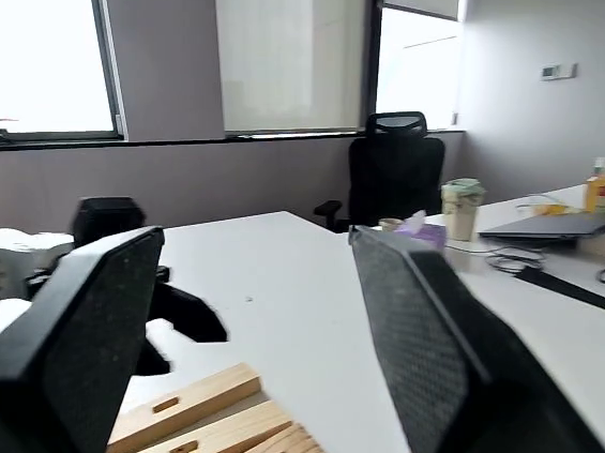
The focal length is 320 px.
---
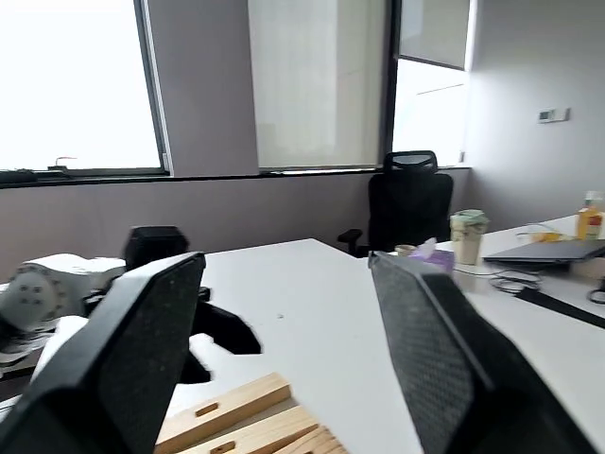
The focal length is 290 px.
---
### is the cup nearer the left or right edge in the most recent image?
Right

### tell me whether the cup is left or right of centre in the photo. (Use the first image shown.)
Right

